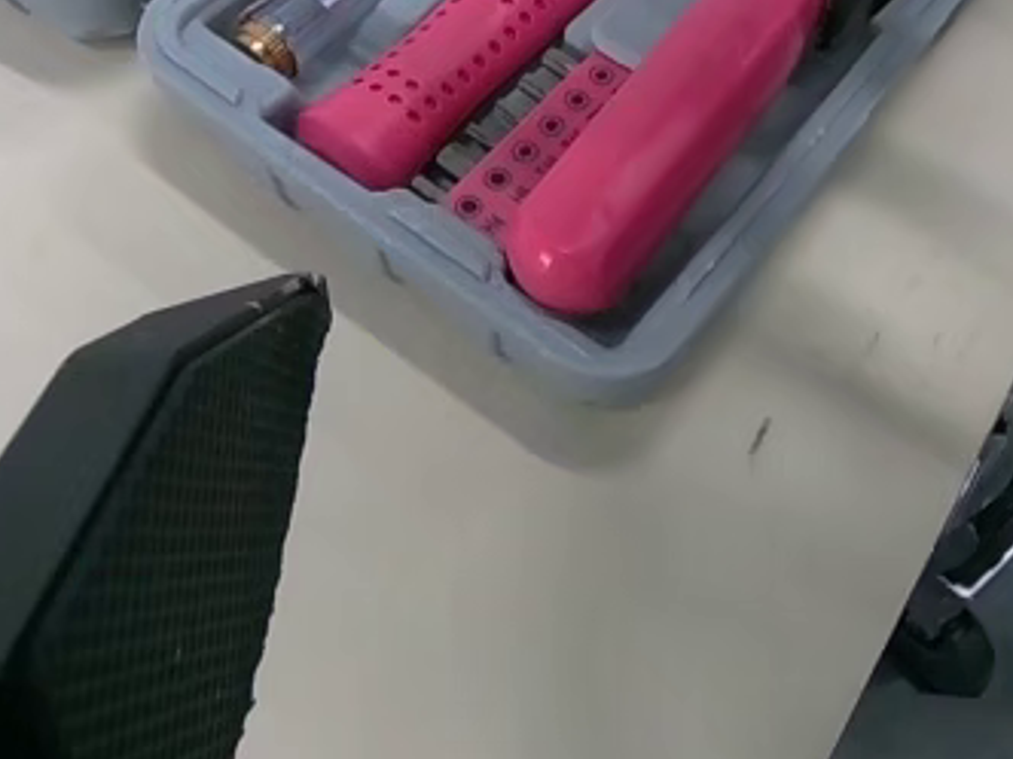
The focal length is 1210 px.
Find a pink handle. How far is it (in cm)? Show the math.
Pixel: (630, 178)
Edge pixels: (639, 69), (738, 145)
Apparent size = √((738 − 639)² + (145 − 69)²) = 125 px
True size ≈ 2.1 cm
Distance from the camera = focal length × true size ÷ apparent size = 1210 × 2.1 ÷ 125 = 20.3 cm
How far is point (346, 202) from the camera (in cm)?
20.1
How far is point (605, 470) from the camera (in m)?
0.20
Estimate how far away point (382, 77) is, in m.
0.22
